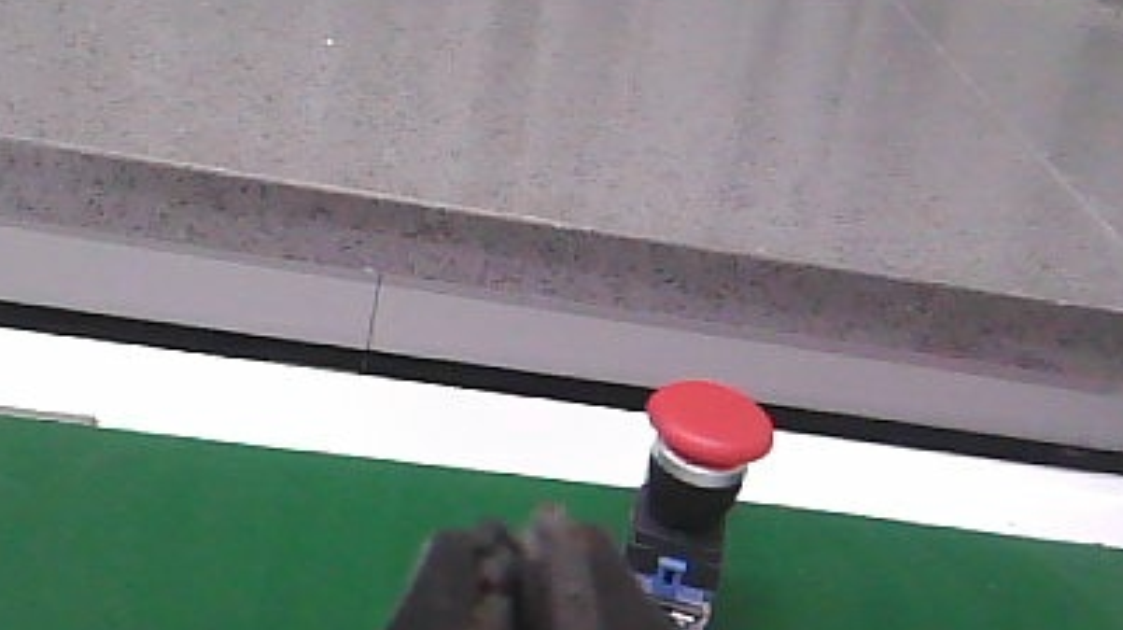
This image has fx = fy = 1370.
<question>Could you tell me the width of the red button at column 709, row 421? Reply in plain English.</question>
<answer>Looks like 3.2 cm.</answer>
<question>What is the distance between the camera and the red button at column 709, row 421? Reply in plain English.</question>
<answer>Close to 37.0 cm.</answer>
